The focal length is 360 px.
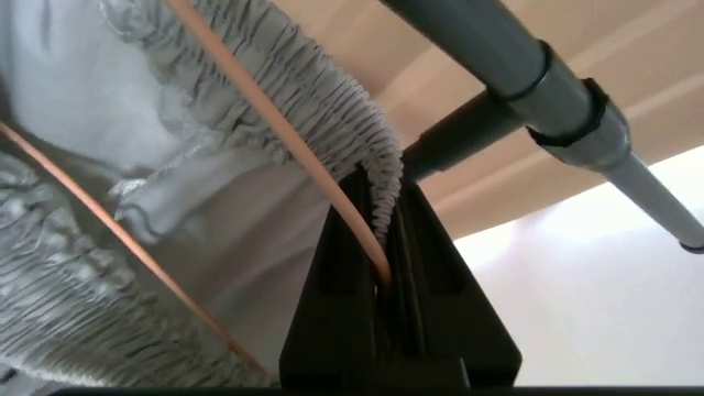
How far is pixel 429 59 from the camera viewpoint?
0.463 m

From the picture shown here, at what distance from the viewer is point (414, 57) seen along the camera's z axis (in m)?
0.457

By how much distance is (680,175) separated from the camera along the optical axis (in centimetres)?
68.5

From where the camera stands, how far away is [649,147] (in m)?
0.662

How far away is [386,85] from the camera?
0.502 meters

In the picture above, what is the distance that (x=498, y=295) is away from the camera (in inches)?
36.92

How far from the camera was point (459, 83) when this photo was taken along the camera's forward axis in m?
0.520
